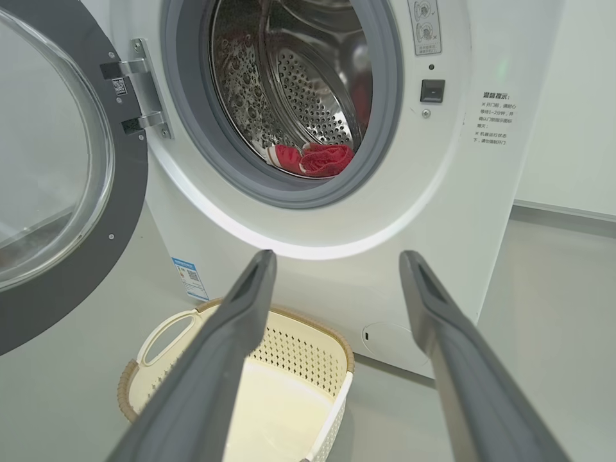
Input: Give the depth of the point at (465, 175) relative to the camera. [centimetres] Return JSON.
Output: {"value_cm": 30.0}
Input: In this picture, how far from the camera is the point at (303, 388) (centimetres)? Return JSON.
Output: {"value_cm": 51.4}
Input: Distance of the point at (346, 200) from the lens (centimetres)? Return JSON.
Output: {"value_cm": 40.3}
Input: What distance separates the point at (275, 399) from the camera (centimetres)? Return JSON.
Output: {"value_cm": 50.9}
